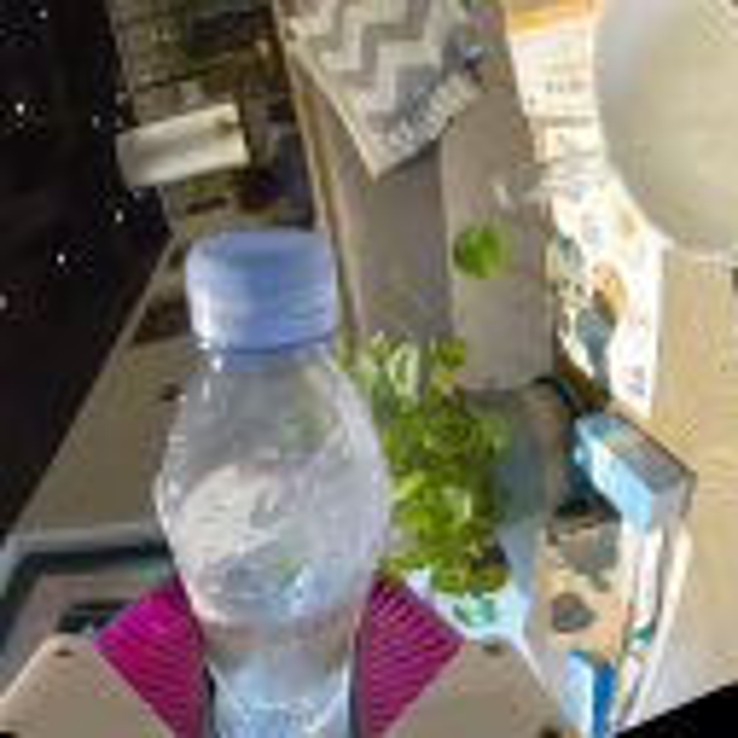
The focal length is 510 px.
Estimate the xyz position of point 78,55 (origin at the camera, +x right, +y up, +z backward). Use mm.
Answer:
(-3118, 3636, -4231)

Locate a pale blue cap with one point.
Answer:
[264,293]

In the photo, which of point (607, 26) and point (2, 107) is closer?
point (607, 26)

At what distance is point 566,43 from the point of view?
0.24m

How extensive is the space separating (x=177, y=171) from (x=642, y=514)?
5236mm

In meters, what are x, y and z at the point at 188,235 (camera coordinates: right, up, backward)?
(-2.214, 1.694, -5.929)

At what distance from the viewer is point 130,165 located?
4482mm

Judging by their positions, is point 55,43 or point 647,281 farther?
point 55,43

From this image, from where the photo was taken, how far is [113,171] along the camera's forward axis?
14.873 ft

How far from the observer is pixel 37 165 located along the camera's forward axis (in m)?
3.50

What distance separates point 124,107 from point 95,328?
9.536ft

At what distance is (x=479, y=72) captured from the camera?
0.89 metres

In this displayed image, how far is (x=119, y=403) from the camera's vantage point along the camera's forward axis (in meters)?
2.77

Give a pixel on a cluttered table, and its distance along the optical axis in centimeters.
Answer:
(630, 334), 35.4 centimeters

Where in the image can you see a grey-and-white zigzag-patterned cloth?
[386, 31]

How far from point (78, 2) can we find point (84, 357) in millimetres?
4231

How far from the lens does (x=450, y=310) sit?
1.47 m

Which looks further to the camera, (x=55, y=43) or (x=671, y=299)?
(x=55, y=43)

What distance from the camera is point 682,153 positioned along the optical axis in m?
0.14

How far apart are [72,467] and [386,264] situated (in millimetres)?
1892

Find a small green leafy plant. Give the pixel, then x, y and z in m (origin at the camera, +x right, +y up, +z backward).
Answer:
(438, 444), at (0.059, -0.062, -0.414)
